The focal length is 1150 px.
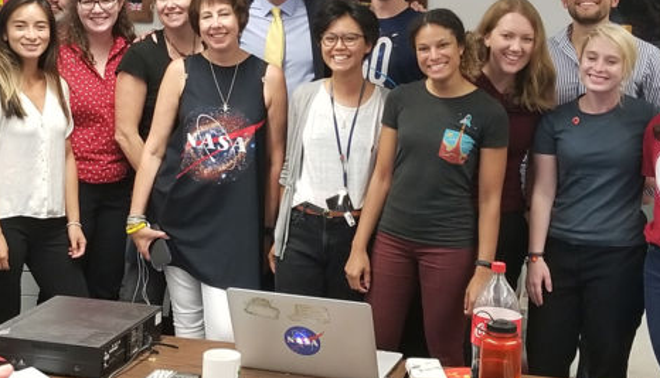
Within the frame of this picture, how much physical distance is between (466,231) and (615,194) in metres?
0.45

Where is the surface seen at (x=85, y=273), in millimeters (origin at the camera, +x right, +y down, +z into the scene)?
(-840, 293, 3937)

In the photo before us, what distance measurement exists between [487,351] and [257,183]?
4.47ft

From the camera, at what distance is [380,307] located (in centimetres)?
352

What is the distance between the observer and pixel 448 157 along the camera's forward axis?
3.42 metres

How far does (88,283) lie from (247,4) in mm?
1108

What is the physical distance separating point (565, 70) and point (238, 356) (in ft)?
5.98

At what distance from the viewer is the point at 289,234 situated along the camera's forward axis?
361cm

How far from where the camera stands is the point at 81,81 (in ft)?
12.7

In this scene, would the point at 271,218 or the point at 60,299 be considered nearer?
the point at 60,299

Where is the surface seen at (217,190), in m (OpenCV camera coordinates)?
(-0.36, 0.00, 3.64)

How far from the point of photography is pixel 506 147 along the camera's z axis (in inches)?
136

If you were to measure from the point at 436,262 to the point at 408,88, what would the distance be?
1.76ft

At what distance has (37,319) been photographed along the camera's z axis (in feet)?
9.16

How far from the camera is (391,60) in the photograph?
12.7 feet

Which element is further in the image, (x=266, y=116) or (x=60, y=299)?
(x=266, y=116)

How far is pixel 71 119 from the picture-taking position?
12.3ft

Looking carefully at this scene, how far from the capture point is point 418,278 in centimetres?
353

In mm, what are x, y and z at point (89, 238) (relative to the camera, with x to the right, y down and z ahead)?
(-820, 170, 3909)

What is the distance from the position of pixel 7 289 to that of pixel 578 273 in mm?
1797
